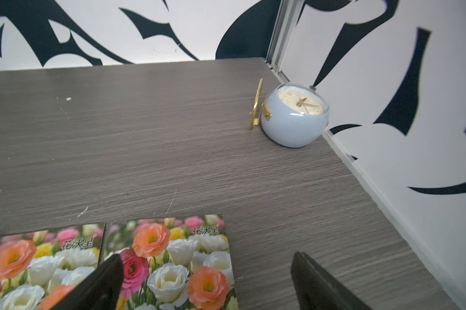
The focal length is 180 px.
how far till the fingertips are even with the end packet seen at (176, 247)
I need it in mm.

I'd say 54mm.

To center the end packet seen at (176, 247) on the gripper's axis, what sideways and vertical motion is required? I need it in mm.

Move the gripper 35mm to the left and 56mm down.

